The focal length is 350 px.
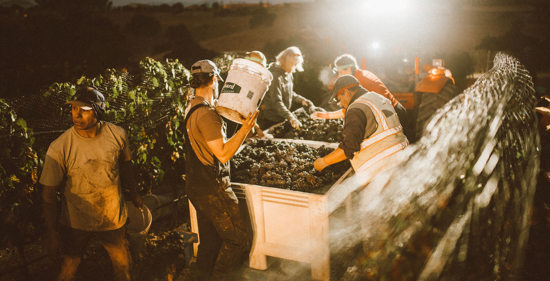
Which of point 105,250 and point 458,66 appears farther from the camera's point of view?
point 458,66

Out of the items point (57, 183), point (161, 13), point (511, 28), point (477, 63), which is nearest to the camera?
point (57, 183)

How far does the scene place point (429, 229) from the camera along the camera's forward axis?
11.9 feet

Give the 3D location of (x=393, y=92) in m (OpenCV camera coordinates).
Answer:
(2.52, -1.01, 7.44)

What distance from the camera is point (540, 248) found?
10.7ft

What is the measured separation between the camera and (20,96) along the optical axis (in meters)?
3.08

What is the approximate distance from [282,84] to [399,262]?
307cm

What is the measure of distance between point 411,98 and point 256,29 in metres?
36.7

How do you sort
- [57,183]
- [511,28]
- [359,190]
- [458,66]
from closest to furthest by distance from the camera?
[57,183] < [359,190] < [458,66] < [511,28]

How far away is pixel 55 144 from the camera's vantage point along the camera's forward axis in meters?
2.64

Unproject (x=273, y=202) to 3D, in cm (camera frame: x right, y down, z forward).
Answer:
(-1, 58, 329)

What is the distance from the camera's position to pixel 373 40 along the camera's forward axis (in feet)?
26.6

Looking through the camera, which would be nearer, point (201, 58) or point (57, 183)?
point (57, 183)

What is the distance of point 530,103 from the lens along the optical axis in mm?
3885

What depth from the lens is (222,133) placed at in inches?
107

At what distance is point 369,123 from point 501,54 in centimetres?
419

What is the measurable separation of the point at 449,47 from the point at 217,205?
21.8m

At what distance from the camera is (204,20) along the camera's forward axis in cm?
5066

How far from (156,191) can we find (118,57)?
14.2m

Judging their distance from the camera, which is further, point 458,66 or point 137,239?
point 458,66

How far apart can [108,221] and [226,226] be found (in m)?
0.97

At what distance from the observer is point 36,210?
10.5 feet

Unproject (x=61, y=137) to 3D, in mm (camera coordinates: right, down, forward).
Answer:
(-1636, -25, 2688)
